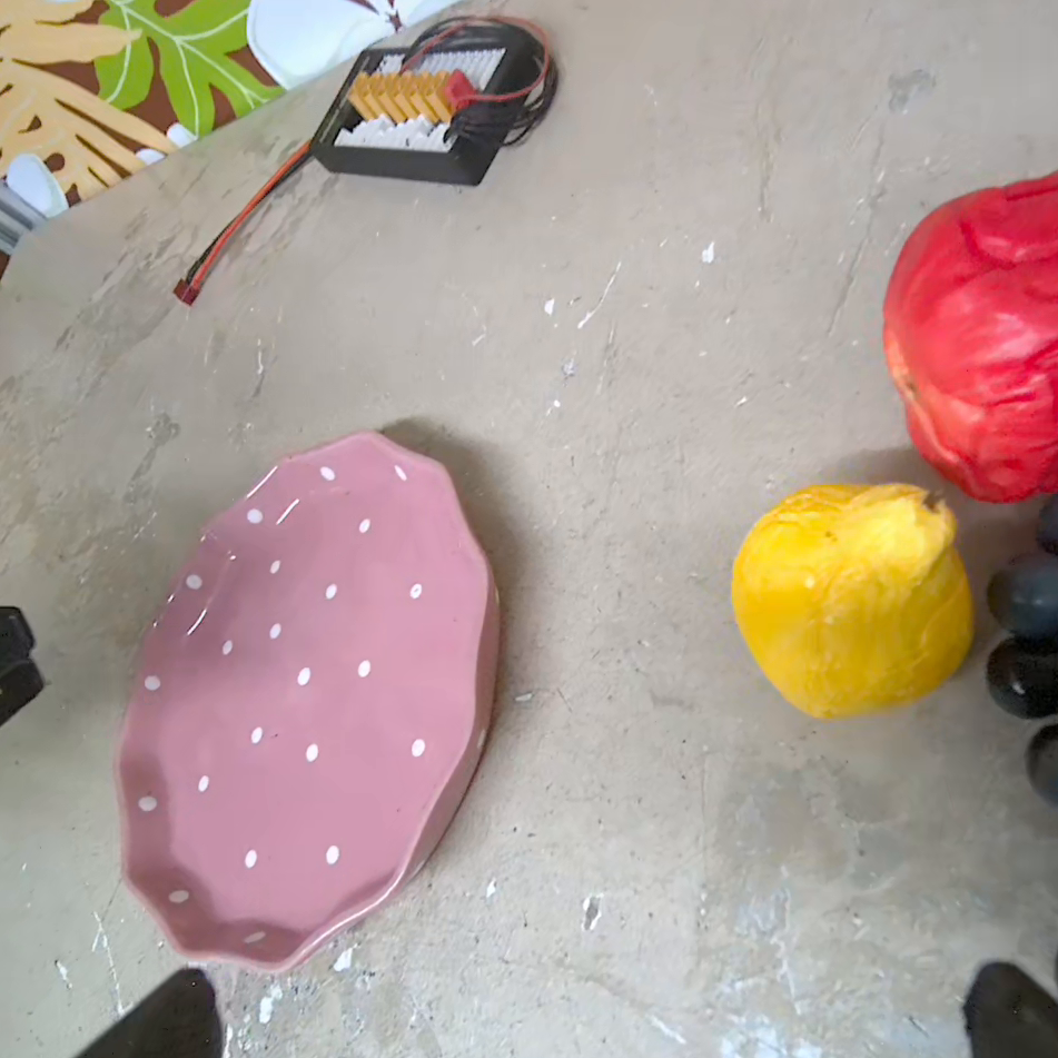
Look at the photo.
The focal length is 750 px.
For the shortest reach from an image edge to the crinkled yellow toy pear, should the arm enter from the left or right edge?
right
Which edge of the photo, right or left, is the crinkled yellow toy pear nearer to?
right
